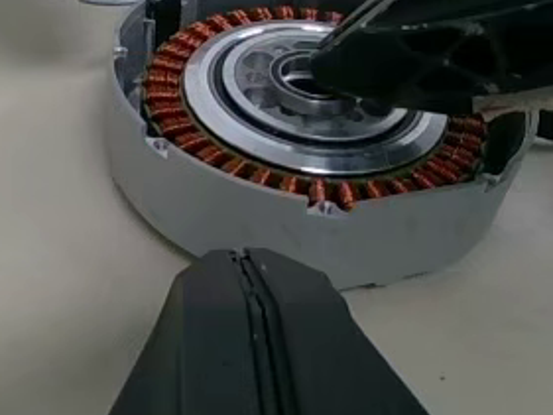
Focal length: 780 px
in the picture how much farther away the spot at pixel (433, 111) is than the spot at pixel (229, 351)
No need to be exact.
Approximately 3 in.
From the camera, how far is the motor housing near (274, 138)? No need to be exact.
Approximately 6 in.
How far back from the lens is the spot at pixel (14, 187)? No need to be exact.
Approximately 7 in.
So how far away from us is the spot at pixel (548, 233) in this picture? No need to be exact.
Approximately 7 in.
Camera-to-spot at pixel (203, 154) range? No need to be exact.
Approximately 6 in.
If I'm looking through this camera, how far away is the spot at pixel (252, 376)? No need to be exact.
Approximately 3 in.
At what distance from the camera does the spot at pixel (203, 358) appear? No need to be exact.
Approximately 3 in.
